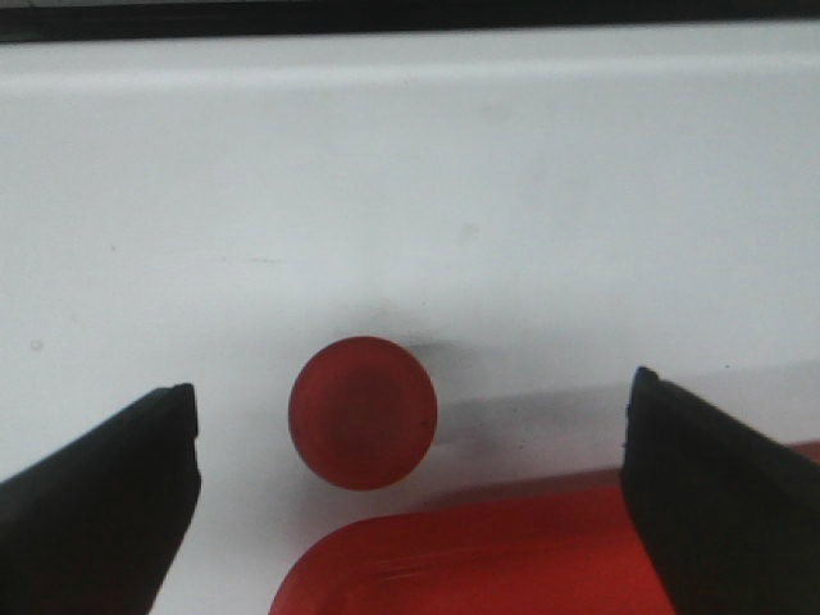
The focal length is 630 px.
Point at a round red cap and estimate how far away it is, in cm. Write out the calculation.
Location: (363, 414)
Endpoints: (363, 336), (363, 491)
Size in the image = 491 - 336 = 155 px
Physical size: about 3.9 cm
Depth = focal length * physical size / size in the image = 630 * 3.9 / 155 = 15.9 cm
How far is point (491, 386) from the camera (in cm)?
24.0
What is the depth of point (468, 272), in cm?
24.9
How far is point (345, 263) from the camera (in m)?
0.245
